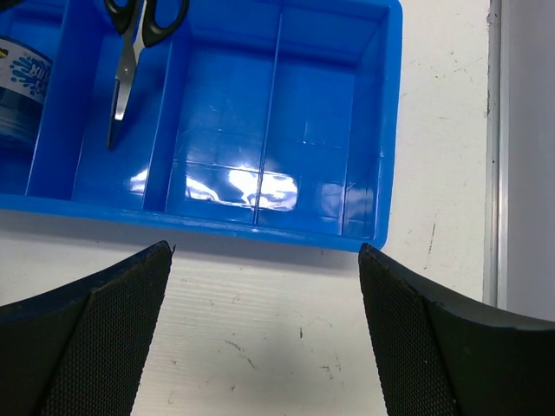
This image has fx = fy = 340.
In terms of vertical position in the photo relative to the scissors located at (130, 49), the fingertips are further down.
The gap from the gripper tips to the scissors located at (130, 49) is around 21.1 centimeters.
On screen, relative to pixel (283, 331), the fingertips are higher.
